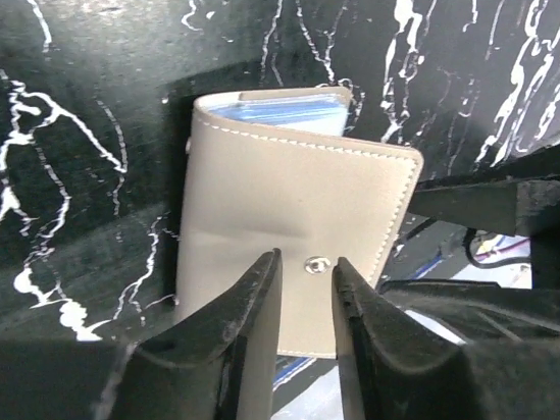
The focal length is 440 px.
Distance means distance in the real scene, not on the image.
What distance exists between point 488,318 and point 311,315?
69mm

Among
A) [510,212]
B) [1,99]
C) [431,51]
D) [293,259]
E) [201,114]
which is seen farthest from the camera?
[431,51]

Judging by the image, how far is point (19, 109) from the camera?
11.6cm

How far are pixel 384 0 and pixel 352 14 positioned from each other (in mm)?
18

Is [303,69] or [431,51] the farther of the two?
[431,51]

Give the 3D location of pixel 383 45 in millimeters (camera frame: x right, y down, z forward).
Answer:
(46, -73, 190)

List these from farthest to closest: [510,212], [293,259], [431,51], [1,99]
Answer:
[431,51]
[510,212]
[293,259]
[1,99]

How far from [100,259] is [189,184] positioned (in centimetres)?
4.2

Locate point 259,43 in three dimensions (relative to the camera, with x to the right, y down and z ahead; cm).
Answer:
(-0.7, -5.7, 15.0)

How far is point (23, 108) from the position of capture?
11.7 centimetres

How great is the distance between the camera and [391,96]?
0.216m

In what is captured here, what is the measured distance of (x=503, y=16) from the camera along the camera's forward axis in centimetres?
24.2

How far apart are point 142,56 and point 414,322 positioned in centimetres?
10.2

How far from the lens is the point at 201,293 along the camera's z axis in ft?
0.581

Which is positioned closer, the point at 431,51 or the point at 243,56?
the point at 243,56

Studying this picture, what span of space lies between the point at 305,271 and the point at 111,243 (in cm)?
7.0

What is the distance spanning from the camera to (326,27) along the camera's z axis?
0.538 ft

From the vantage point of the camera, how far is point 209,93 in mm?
149

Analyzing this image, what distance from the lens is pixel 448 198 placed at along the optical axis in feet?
0.626

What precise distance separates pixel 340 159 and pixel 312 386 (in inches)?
11.70

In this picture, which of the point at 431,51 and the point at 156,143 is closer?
the point at 156,143

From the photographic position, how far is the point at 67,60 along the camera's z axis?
4.58 inches

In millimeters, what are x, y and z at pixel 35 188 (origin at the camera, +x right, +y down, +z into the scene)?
(-70, -6, 131)
